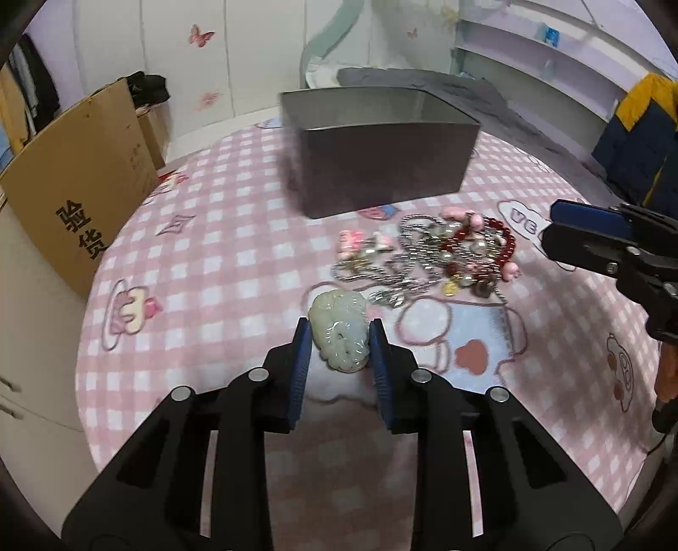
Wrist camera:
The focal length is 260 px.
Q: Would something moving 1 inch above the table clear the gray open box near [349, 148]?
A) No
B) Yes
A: A
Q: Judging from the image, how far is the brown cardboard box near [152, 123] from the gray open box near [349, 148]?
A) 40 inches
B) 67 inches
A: A
